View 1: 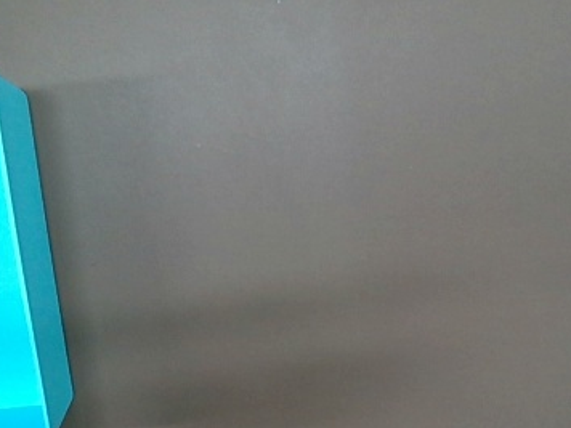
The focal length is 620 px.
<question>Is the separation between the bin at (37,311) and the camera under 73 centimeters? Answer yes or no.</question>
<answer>Yes</answer>
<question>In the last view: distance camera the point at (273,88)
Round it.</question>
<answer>Its depth is about 58 centimeters.</answer>
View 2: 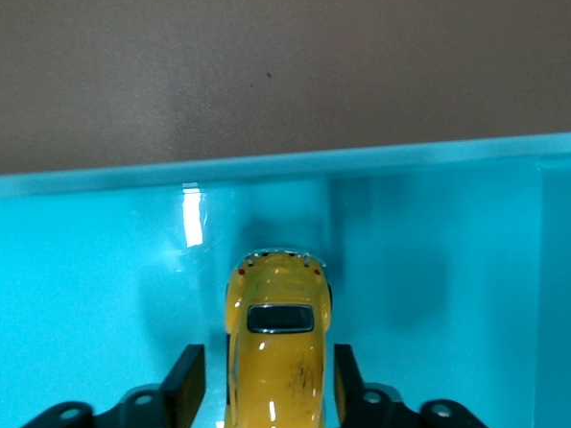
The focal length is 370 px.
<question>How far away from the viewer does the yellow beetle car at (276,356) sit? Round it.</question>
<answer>14 centimeters from the camera.</answer>
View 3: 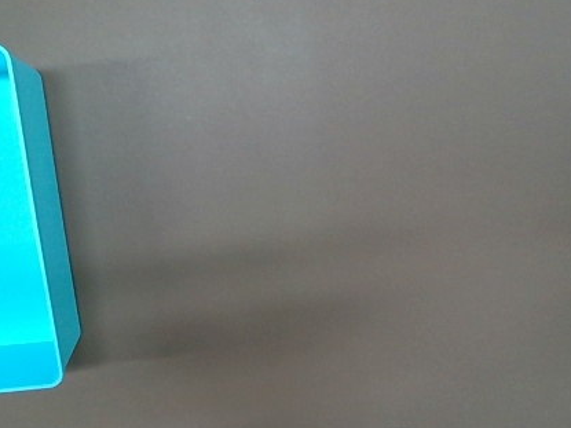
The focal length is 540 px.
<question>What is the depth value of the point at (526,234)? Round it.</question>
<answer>Depth: 63 centimeters.</answer>
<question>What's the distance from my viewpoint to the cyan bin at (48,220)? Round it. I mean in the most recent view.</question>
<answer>52 centimeters or so.</answer>
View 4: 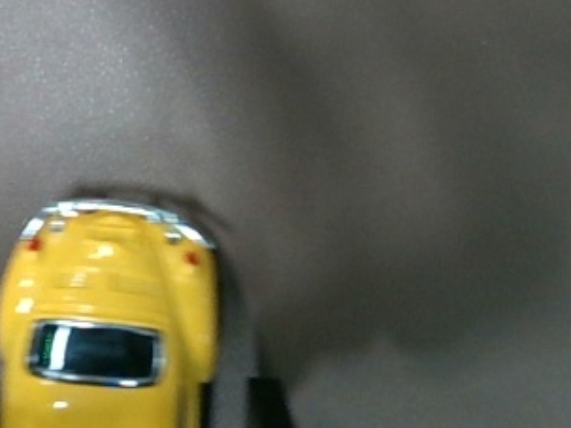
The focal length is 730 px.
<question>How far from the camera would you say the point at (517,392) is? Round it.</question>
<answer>It's about 17 centimeters away.</answer>
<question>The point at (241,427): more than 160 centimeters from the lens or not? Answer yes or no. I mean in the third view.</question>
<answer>No</answer>
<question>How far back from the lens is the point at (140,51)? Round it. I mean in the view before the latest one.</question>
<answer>That's 56 centimeters.</answer>
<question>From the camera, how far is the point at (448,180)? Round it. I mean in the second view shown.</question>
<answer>Around 18 centimeters.</answer>
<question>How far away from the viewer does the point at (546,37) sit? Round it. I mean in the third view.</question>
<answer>60 centimeters from the camera.</answer>
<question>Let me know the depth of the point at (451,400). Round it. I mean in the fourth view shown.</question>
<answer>Maybe 17 centimeters.</answer>
